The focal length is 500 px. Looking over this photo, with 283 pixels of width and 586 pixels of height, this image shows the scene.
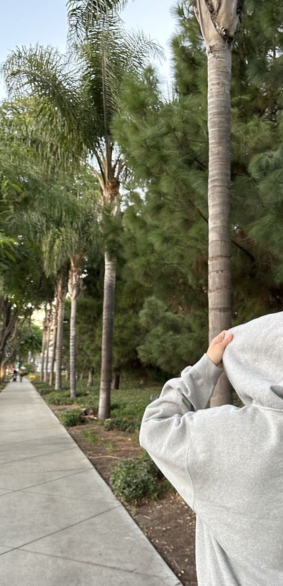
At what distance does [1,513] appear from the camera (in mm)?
4845

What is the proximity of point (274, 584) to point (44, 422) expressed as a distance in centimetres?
1180

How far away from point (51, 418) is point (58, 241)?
16.4 ft

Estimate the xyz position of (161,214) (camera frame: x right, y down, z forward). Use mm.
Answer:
(252, -982, 6284)

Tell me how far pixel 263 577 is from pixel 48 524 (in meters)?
3.66

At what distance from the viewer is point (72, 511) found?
193 inches

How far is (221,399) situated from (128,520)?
1.45 meters

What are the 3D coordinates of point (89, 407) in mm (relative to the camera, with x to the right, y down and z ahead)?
(-1507, 3306, 14515)

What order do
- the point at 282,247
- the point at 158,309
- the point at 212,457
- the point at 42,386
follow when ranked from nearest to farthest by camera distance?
the point at 212,457 < the point at 282,247 < the point at 158,309 < the point at 42,386

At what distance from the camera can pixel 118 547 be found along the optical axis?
3.96 metres

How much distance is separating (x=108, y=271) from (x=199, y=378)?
10367 mm

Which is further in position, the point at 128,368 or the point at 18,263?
the point at 128,368

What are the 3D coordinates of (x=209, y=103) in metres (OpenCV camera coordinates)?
(0.67, -1.86, 4.92)

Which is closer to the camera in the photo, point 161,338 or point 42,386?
point 161,338

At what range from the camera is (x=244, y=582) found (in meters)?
1.35

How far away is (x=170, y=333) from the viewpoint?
33.0ft

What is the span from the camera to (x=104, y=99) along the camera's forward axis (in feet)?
35.0

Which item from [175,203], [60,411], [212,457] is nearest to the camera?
[212,457]

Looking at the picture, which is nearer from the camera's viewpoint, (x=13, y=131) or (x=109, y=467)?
(x=109, y=467)

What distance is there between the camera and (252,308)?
265 inches

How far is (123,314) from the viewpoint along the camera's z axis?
73.8ft

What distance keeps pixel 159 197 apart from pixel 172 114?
1.00 m

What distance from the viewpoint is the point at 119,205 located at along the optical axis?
34.9ft
